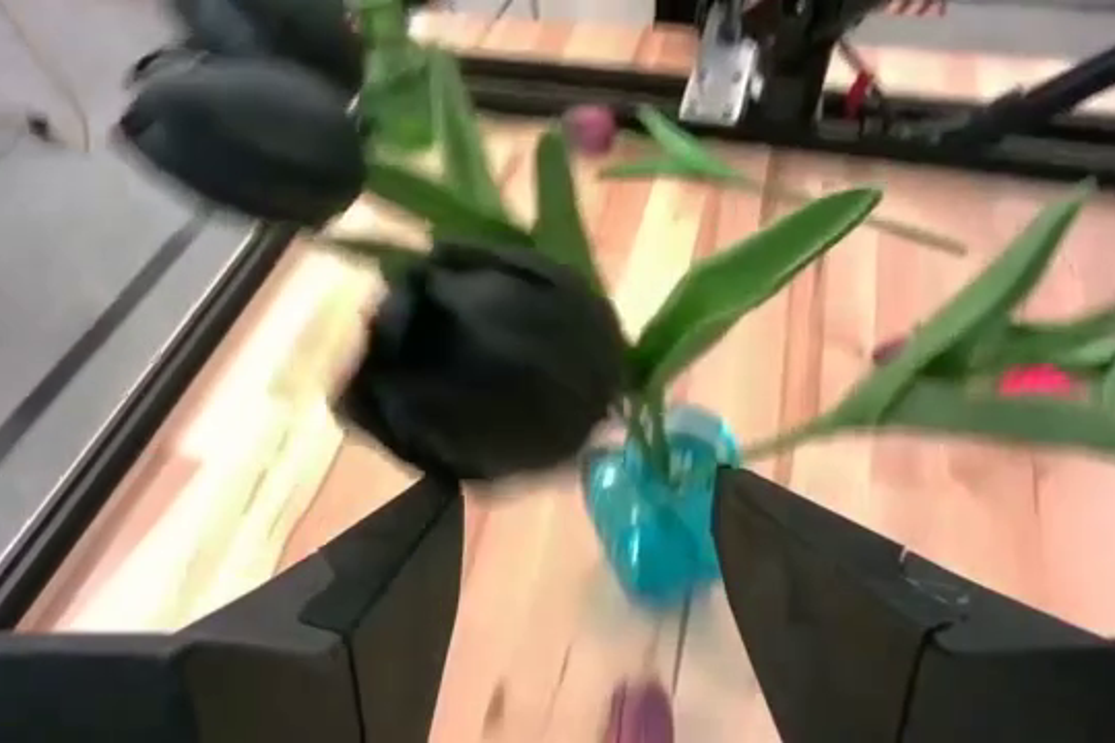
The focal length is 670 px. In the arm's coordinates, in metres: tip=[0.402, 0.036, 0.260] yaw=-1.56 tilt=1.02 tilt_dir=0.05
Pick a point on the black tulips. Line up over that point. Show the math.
Black tulips: at (473, 372)
Spot straight below the gripper: below the picture
Gap right in the picture ≈ -0.018 m
Gap up in the picture ≈ 0.013 m
Picture right, in the arm's axes = (cos(yaw), sin(yaw)) = (cos(-1.56), sin(-1.56)) = (0.011, -1.000)
Picture up, in the arm's axes = (-sin(yaw), cos(yaw)) = (1.000, 0.011)
Move = gap right × picture right + gap up × picture up = -0.018 × (0.011, -1.000) + 0.013 × (1.000, 0.011) = (0.013, 0.018) m
Target = tip + move = (0.402, 0.036) + (0.013, 0.018) = (0.415, 0.054) m
Length of the move = √(0.013² + 0.018²) = 0.022 m
Lined up before the move (within 0.02 m)? 0.022 ≥ 0.02, so no
